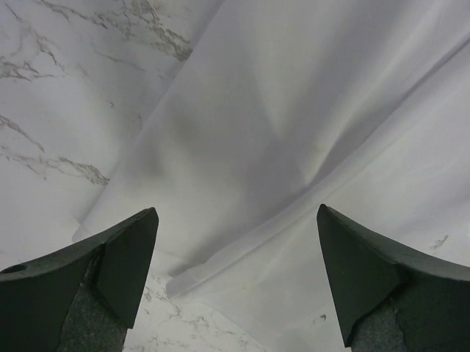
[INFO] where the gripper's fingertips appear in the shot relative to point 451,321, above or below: above
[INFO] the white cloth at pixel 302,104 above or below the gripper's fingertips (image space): above
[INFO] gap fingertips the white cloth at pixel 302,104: 69 millimetres
